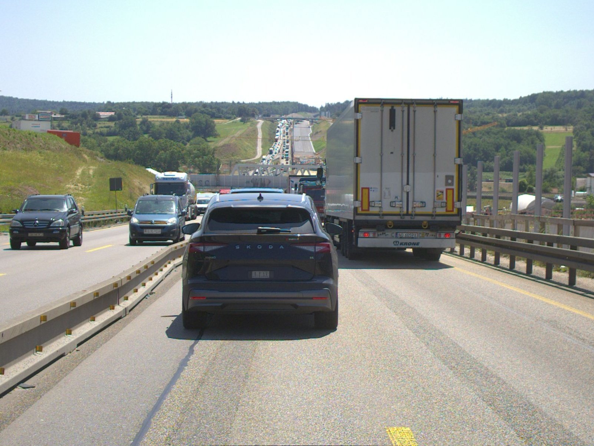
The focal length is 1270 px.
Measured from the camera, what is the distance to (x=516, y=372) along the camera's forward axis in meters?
11.7

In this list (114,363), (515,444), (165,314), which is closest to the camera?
(515,444)

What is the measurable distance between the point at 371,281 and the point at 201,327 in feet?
32.4

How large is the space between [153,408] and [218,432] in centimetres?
109

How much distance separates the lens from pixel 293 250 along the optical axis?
45.2ft

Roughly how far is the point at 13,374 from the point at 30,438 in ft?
5.48

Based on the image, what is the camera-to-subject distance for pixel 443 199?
30159 millimetres

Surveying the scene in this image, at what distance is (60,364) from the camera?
11722mm

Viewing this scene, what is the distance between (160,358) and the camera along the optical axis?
485 inches

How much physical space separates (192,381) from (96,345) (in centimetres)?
290

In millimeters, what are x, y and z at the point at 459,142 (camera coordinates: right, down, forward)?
(3836, -1892, 30109)

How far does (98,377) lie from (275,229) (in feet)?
11.5

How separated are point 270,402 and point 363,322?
6412 mm

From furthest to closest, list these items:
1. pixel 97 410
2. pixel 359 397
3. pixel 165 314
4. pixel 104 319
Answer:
pixel 165 314, pixel 104 319, pixel 359 397, pixel 97 410

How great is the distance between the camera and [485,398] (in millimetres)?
10089

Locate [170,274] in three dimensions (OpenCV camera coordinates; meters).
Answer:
(-2.31, 0.95, 23.35)

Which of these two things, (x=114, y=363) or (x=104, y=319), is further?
(x=104, y=319)

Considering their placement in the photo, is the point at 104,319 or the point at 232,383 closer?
the point at 232,383

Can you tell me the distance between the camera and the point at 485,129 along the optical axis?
3022 centimetres

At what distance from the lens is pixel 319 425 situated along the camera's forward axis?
8.77 m

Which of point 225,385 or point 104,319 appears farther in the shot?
point 104,319

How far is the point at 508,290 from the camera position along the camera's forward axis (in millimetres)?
22003

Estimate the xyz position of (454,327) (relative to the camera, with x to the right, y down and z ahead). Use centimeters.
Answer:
(193, 127, 1564)
